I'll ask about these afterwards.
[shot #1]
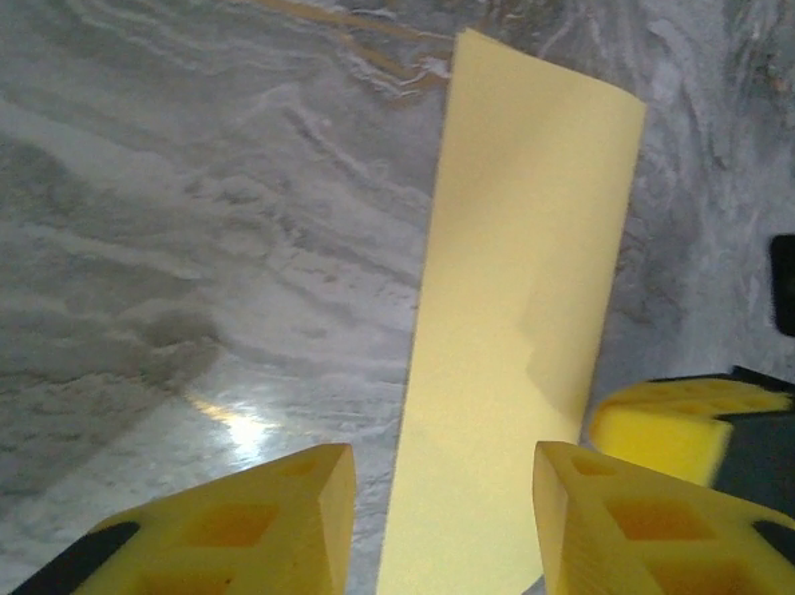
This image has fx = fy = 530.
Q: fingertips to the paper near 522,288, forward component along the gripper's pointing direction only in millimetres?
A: 78 mm
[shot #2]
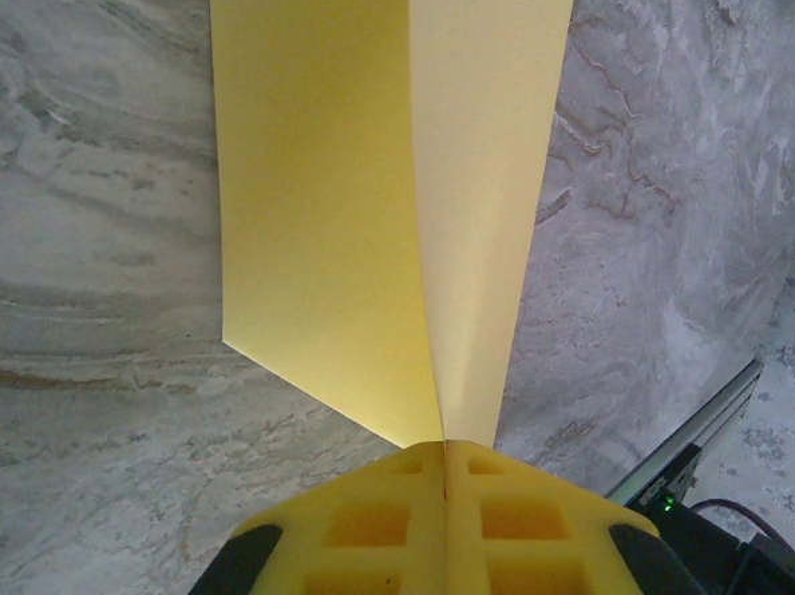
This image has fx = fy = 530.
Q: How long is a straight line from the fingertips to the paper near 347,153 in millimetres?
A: 57 mm
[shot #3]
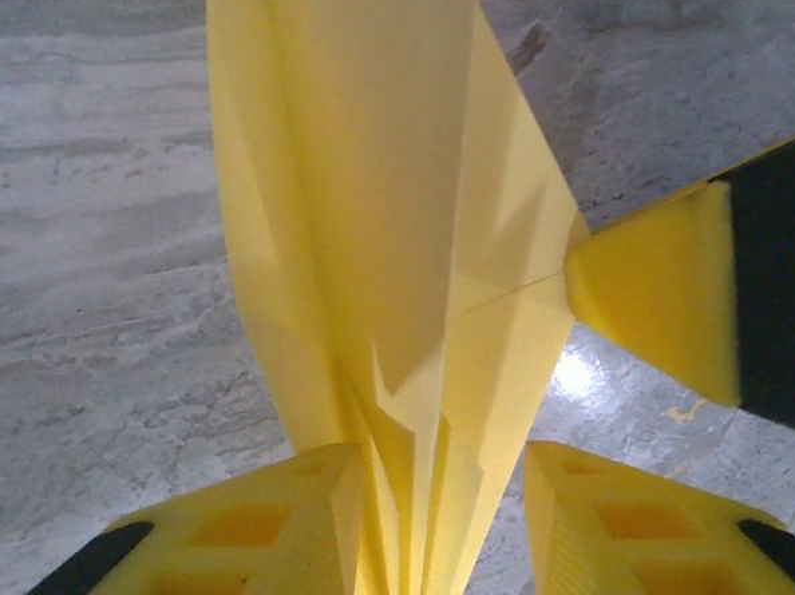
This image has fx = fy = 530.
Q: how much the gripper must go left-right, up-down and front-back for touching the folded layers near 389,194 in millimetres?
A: left: 12 mm, up: 37 mm and forward: 47 mm
